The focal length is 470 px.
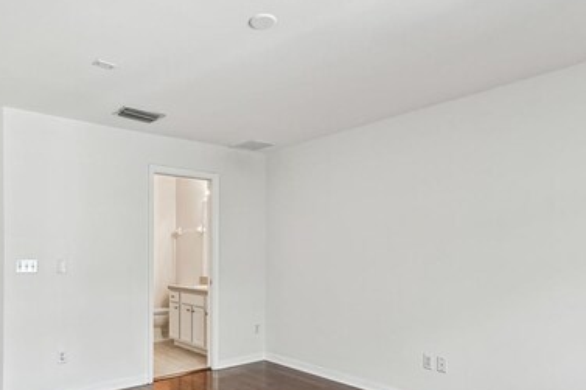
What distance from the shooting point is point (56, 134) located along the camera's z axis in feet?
13.4

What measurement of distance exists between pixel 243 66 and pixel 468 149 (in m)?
1.98

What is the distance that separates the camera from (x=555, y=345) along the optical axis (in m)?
3.37

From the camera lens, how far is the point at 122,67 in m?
3.10

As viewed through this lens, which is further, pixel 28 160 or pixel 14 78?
pixel 28 160

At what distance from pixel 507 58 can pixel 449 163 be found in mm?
1045

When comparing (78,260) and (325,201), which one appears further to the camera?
(325,201)

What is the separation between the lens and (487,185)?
3.88 m

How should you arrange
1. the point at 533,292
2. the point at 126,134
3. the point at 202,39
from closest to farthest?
1. the point at 202,39
2. the point at 533,292
3. the point at 126,134

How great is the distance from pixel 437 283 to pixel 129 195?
2.96 m

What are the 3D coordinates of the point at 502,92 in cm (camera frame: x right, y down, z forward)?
(155, -74, 385)

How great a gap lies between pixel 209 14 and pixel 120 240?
104 inches

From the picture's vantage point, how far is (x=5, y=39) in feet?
8.58

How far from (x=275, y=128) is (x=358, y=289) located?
178 cm

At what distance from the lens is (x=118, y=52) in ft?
9.42

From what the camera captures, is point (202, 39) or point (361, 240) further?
point (361, 240)

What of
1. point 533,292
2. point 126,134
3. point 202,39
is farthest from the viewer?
point 126,134

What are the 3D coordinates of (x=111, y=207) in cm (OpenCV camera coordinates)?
(-176, 12, 437)

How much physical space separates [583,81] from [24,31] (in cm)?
351

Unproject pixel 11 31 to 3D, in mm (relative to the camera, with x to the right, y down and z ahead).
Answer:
(-1552, -895, 2534)

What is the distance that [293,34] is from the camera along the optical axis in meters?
2.77

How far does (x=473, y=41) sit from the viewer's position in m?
3.00

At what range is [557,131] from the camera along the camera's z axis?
11.6 ft
